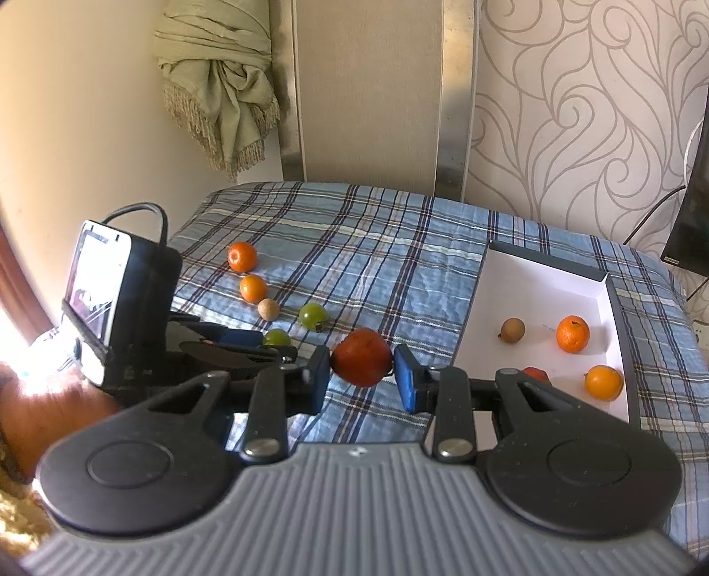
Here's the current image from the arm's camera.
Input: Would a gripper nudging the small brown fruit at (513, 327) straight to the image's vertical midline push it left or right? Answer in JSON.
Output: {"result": "left"}
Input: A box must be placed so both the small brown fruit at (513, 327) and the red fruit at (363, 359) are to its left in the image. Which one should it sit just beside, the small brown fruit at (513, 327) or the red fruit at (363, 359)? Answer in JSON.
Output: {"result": "the small brown fruit"}
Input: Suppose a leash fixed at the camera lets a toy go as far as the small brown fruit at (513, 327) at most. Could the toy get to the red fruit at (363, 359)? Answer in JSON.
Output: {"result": "yes"}
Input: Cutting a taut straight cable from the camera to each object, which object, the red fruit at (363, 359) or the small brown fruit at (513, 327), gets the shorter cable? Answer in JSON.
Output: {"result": "the red fruit"}
